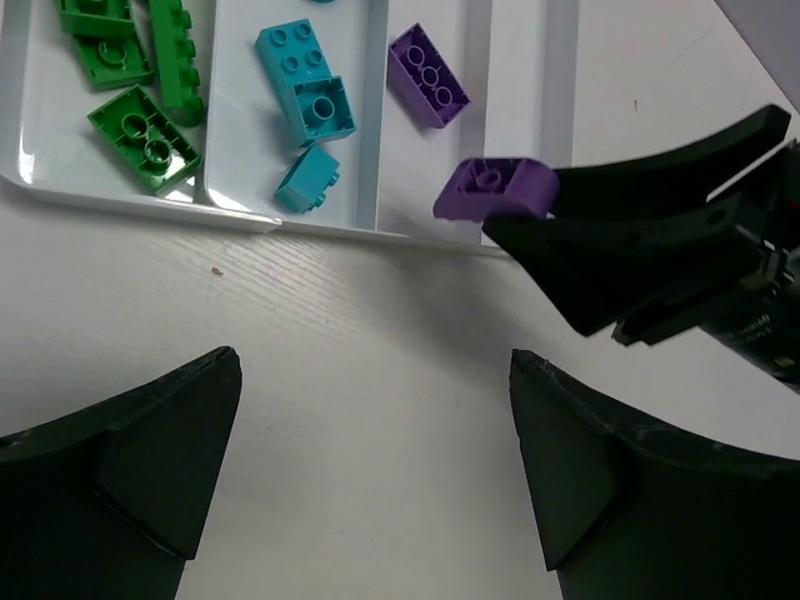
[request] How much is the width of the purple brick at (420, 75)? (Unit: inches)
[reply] 1.5 inches
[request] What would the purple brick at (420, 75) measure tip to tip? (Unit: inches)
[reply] 2.5 inches
